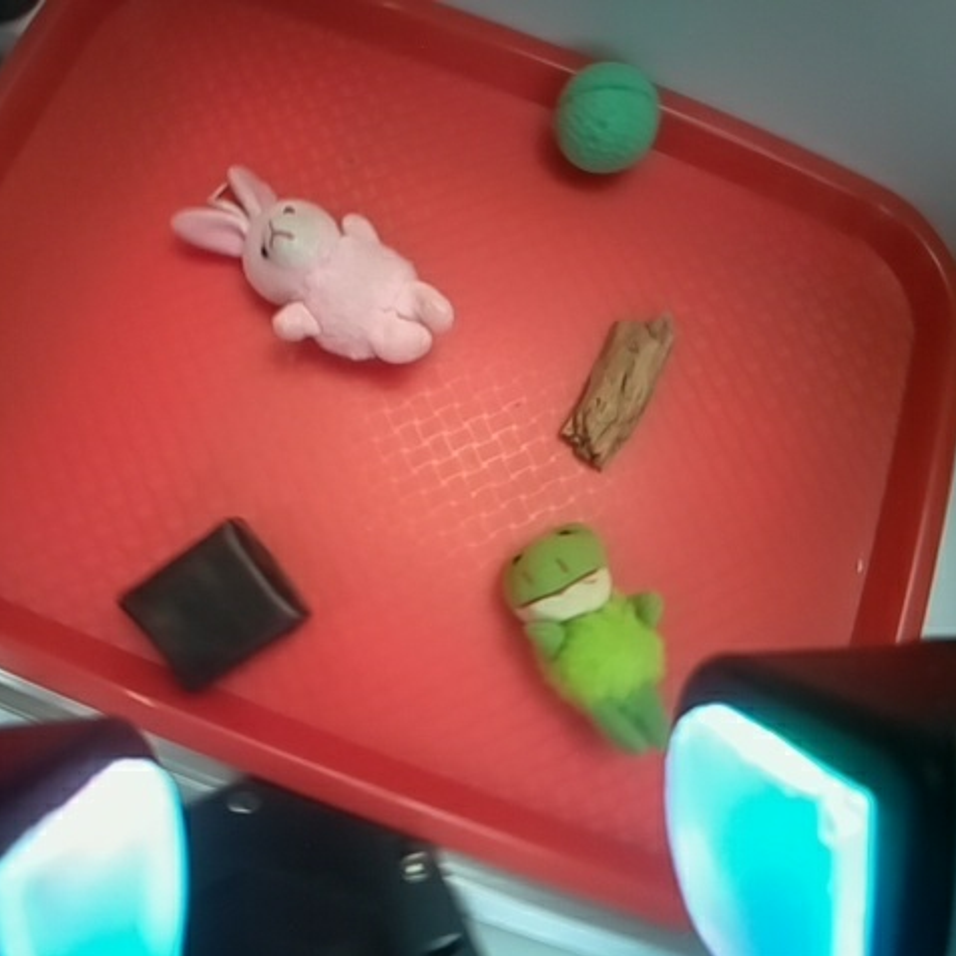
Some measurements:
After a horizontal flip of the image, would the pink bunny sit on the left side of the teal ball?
no
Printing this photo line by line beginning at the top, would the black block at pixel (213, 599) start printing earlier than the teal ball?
no
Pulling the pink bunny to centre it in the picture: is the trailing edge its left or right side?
left
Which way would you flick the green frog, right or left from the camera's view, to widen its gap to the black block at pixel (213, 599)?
right
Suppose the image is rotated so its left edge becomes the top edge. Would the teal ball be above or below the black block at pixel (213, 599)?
below
